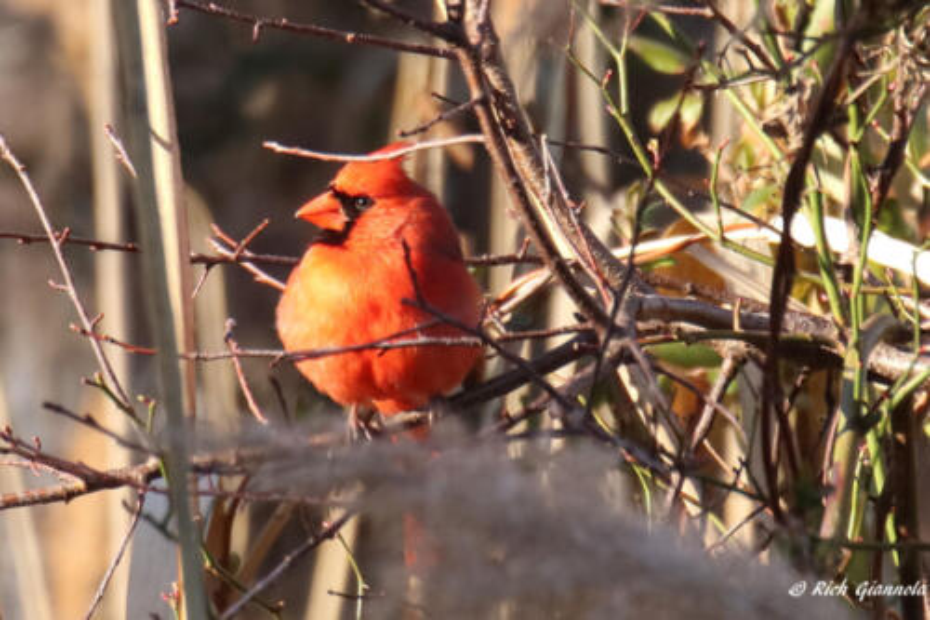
Operator: Roughly how long would you say the thin twig at (x=372, y=157) is?
Robot: 10.3 centimeters
